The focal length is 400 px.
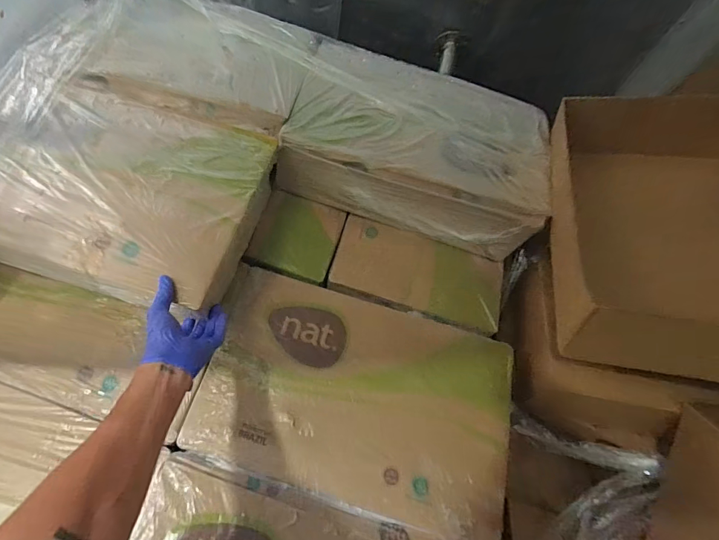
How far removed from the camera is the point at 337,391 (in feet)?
2.164

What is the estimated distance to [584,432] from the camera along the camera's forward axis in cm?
77.1

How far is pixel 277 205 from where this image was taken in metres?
0.751

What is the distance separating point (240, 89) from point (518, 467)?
2.942 feet

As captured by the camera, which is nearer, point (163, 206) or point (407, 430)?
point (163, 206)

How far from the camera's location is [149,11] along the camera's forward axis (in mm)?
726

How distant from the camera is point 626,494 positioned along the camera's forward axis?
0.739 metres

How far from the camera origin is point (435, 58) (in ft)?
3.600

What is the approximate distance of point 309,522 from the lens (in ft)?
1.851

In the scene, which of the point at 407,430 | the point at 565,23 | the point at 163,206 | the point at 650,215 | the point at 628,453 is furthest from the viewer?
the point at 565,23

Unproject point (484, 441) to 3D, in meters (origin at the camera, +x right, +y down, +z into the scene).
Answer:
(0.189, 0.265, 0.649)

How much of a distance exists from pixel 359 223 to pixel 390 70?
321 millimetres

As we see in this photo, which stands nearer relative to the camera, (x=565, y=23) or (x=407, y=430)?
(x=407, y=430)

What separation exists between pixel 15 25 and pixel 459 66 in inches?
39.80

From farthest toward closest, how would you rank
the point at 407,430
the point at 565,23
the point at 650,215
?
the point at 565,23, the point at 650,215, the point at 407,430

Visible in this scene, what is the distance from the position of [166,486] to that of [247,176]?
0.458 metres

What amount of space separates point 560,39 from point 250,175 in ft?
2.779

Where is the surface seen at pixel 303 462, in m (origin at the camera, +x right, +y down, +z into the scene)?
(-0.088, 0.295, 0.610)

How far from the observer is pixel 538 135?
0.805m

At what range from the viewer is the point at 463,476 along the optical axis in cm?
63.1

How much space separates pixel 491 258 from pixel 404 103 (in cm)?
33.6

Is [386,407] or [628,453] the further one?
[628,453]

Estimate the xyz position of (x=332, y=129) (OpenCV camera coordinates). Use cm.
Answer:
(-5.2, -25.0, 71.9)
